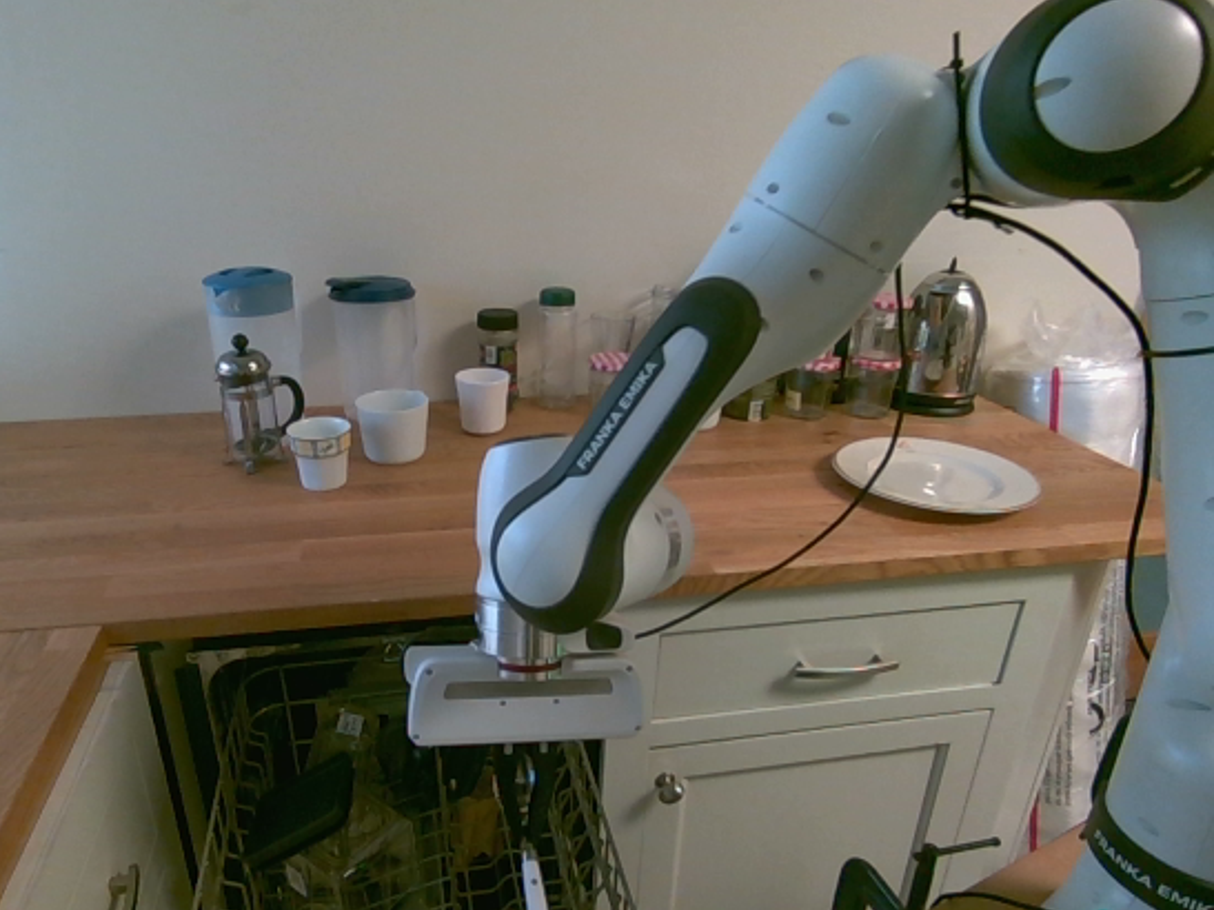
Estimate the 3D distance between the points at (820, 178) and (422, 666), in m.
0.46
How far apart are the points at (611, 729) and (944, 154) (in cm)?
49.0
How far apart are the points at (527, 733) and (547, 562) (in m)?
0.22
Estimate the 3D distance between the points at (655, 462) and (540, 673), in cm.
24.4
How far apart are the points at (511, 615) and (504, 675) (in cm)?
6.0
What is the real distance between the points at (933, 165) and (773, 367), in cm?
14.7
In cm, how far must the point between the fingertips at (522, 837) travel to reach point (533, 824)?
2.2
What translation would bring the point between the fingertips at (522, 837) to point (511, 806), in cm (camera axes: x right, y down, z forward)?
-1.0, -3.2, -1.6
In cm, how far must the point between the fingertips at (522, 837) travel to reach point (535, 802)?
4.0
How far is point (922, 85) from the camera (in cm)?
51.8
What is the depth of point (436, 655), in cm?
73.7
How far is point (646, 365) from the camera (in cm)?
56.7
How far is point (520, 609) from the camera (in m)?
0.61
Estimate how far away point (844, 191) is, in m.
0.53
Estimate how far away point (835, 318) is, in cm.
57.0
